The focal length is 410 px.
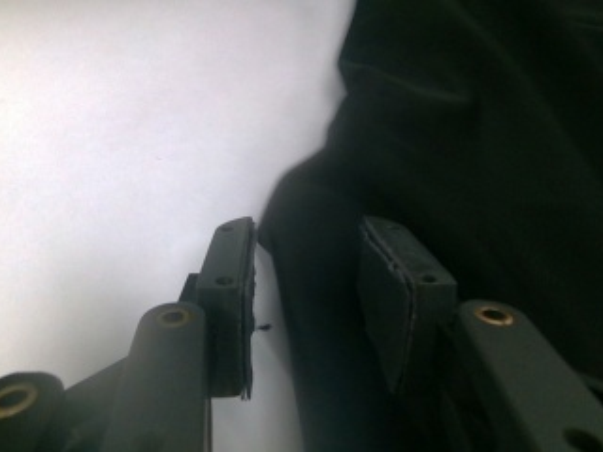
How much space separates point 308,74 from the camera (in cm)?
17.6

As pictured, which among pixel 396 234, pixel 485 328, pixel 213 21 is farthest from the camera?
pixel 213 21

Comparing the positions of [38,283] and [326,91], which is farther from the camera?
[326,91]

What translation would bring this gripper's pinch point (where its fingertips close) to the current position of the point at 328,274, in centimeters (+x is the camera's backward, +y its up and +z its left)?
(0.1, -0.7, -0.7)

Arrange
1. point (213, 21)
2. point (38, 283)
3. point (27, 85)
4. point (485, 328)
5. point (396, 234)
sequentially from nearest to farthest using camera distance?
1. point (485, 328)
2. point (396, 234)
3. point (38, 283)
4. point (27, 85)
5. point (213, 21)

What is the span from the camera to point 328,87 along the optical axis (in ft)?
0.571

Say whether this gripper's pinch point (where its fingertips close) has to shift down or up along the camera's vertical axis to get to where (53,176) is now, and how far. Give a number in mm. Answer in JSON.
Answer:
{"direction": "up", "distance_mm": 24}

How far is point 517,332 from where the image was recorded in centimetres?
6.8

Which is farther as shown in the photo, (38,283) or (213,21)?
(213,21)

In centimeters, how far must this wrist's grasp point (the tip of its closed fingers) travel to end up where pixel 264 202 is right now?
2.6

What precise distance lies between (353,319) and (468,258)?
0.047 meters

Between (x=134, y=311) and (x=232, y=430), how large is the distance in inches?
1.72

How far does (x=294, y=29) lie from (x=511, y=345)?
170 mm

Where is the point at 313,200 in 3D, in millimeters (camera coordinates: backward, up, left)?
(-131, 8, -4)

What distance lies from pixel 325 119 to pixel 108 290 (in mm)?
102

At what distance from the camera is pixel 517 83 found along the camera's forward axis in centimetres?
18.3

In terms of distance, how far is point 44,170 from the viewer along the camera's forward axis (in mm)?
137

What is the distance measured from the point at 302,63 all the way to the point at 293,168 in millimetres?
62

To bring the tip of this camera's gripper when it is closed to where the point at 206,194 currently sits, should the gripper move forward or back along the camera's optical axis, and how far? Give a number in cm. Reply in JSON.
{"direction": "forward", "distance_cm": 2.7}

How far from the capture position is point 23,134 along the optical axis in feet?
0.472

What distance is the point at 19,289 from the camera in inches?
4.58

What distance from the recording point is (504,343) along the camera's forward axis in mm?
65

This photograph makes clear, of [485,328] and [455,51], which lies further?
[455,51]

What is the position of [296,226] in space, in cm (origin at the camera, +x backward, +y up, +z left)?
(-12.1, 0.0, 0.2)

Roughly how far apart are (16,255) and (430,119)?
0.157 metres

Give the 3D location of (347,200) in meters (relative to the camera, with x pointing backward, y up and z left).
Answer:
(-0.135, 0.008, -0.015)

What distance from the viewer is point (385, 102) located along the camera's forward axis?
0.554 feet
